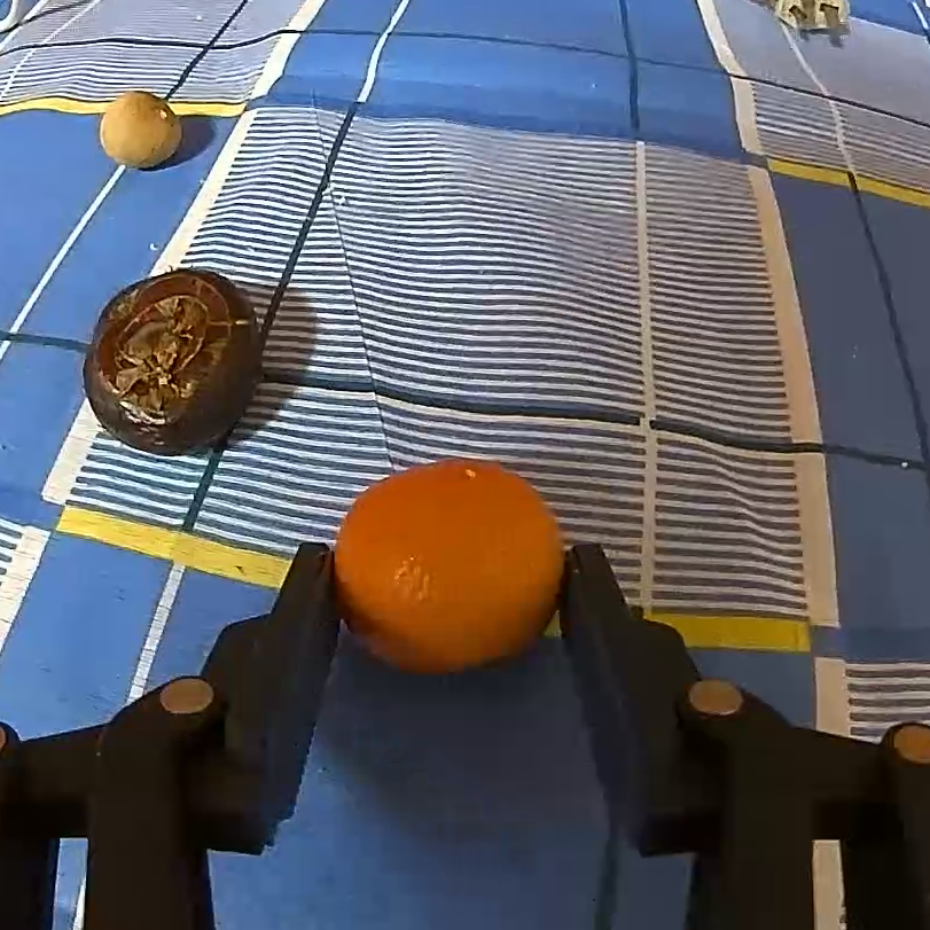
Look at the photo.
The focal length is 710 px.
**Quick check: width of the small orange fruit at 447,554?**
The breadth of the small orange fruit at 447,554 is about 3.6cm.

**Which is the closer of the two, the small tan round fruit at 141,130 or the small orange fruit at 447,554?**
Looking at the small tan round fruit at 141,130 and the small orange fruit at 447,554, the camera sits closer to the small orange fruit.

**If you stretched a string from the small orange fruit at 447,554 straight to the small tan round fruit at 141,130, how long would it be?**
In the real scene, the small orange fruit at 447,554 and the small tan round fruit at 141,130 are separated by 17.4cm, point to point.

